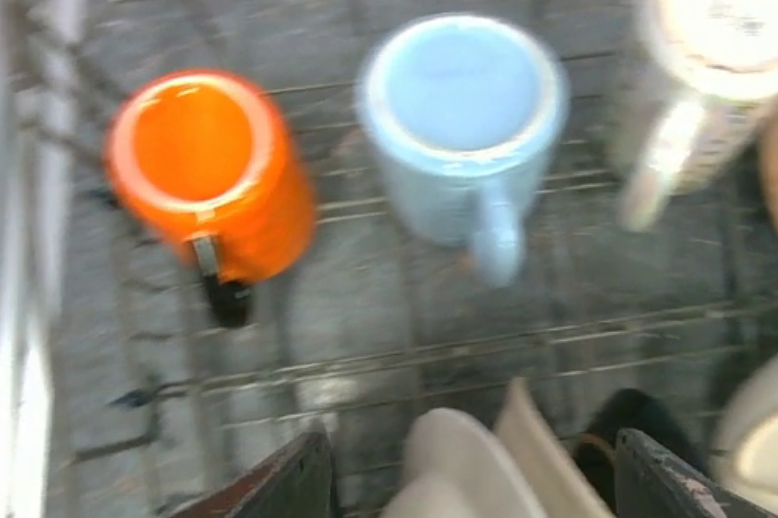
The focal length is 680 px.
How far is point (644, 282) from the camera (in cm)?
46.4
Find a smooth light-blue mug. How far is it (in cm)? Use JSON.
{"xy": [461, 94], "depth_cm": 33.4}
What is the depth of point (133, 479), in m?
0.438
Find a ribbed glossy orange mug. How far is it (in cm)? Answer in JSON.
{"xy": [207, 176], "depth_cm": 33.1}
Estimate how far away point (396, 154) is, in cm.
32.3
